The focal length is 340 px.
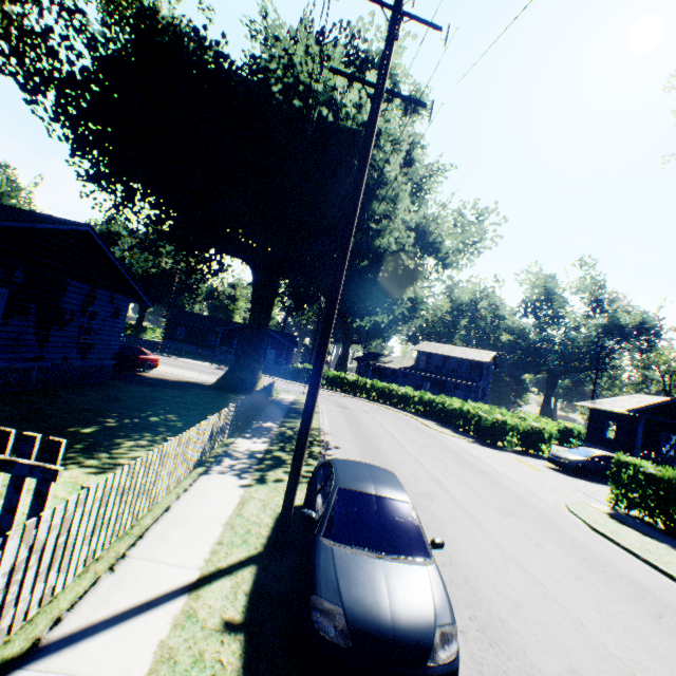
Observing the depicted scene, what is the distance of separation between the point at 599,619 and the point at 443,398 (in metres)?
27.0

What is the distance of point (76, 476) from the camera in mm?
7125

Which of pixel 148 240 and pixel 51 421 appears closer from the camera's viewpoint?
pixel 51 421

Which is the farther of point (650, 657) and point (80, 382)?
point (80, 382)

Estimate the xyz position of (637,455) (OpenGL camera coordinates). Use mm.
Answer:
(19920, -7834, -22484)

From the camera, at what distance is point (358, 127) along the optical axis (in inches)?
626

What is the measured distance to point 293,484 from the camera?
19.5 ft

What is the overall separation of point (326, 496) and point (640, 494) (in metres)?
14.4

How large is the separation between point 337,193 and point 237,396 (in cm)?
1361

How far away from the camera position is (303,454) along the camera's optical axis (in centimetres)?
602

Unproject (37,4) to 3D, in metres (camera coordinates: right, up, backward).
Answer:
(-11.77, 13.06, -13.24)

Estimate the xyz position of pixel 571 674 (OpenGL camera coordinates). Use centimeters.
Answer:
(323, -465, -467)

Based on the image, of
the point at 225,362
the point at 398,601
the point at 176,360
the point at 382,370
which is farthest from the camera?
the point at 382,370

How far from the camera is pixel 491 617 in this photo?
5.50 metres

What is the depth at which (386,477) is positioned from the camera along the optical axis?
247 inches

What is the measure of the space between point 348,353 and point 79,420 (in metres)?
67.1

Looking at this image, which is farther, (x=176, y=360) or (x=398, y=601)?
(x=176, y=360)

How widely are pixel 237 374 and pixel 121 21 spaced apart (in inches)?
714

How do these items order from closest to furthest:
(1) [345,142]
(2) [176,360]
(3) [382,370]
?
1. (1) [345,142]
2. (2) [176,360]
3. (3) [382,370]

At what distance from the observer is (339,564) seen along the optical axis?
4.23 meters

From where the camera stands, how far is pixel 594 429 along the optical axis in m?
32.0

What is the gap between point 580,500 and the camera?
13.9m

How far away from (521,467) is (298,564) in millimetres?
16879
